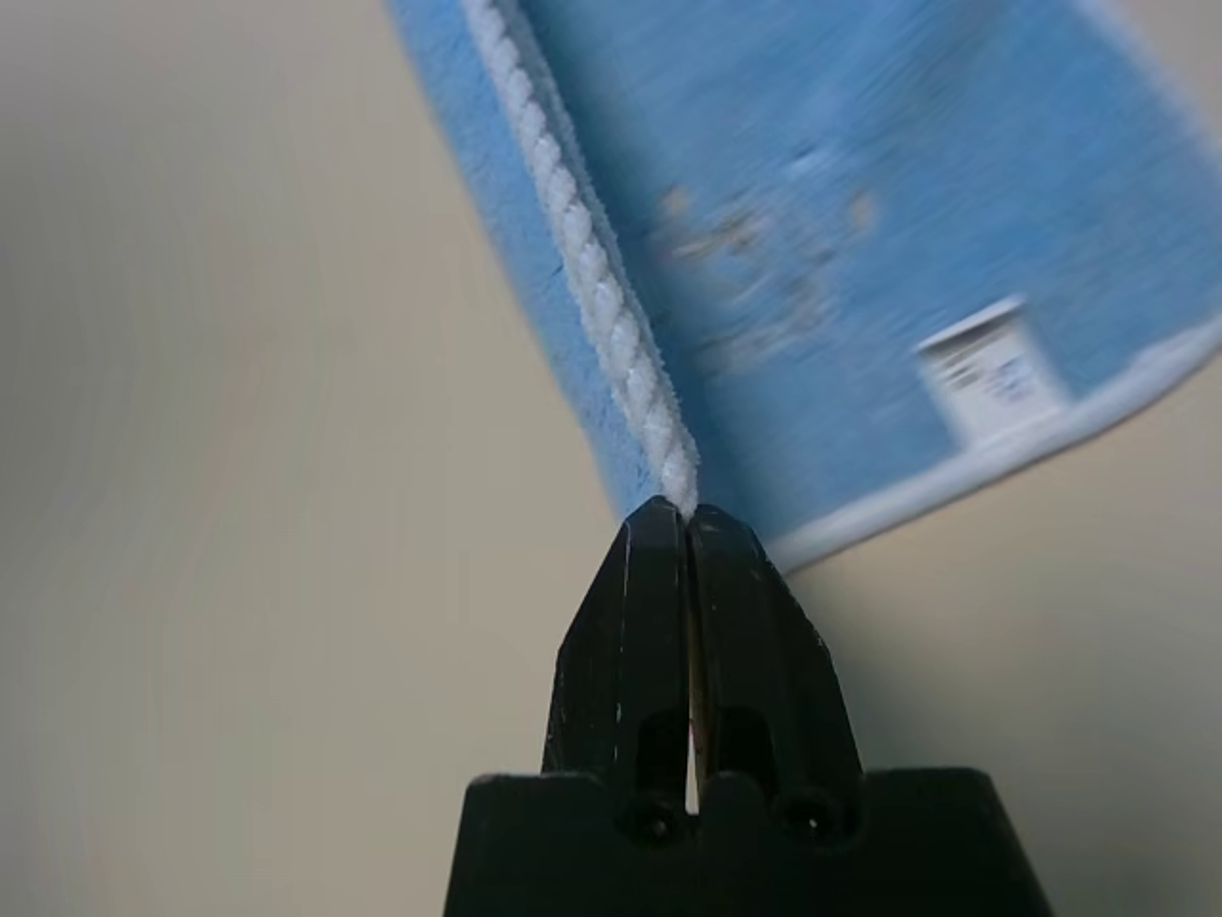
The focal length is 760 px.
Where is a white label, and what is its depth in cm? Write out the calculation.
Pixel: (990, 381)
Edge pixels: (965, 322), (1013, 430)
Size in pixels = sqrt((1013 - 965)^2 + (430 - 322)^2) = 118 px
Physical size: about 2.8 cm
Depth = focal length * physical size / size in pixels = 760 * 2.8 / 118 = 18.0 cm
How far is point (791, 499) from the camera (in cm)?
18.2
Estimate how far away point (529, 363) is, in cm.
20.8
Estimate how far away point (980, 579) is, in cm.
17.9
